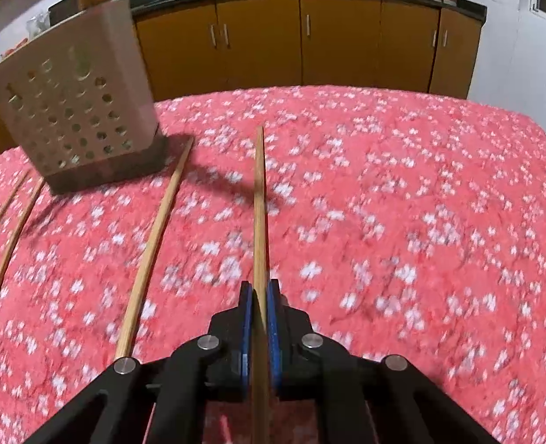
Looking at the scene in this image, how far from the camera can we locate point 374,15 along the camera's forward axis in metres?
0.961

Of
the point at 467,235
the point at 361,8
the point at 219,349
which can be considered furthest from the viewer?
the point at 361,8

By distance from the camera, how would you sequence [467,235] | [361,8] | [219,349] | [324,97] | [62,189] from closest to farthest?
[219,349]
[467,235]
[62,189]
[324,97]
[361,8]

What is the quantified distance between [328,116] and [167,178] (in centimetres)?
16.4

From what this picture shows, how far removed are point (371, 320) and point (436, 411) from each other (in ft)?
0.246

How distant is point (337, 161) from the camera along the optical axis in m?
0.204

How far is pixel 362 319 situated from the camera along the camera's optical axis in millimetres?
123

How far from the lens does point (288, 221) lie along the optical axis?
0.544ft

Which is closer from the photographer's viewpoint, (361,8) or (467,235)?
(467,235)

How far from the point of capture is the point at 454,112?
0.274 m

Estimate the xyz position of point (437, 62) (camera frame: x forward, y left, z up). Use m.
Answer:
(1.142, -0.963, 0.911)

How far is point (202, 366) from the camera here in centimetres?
6.8

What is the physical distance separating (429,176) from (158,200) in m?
0.210

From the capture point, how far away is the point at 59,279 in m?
0.139

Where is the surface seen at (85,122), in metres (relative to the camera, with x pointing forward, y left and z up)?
(0.156, 0.139, 0.074)

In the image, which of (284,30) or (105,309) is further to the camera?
(284,30)

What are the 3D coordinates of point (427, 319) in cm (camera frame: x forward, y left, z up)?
(11.8, -8.1, -5.0)

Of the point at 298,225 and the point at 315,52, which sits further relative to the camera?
the point at 315,52

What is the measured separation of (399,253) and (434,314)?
0.139 ft

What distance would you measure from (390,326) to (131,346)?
0.431 feet

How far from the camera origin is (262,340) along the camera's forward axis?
11.2 centimetres

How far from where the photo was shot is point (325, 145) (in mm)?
218

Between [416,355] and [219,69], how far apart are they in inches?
52.50
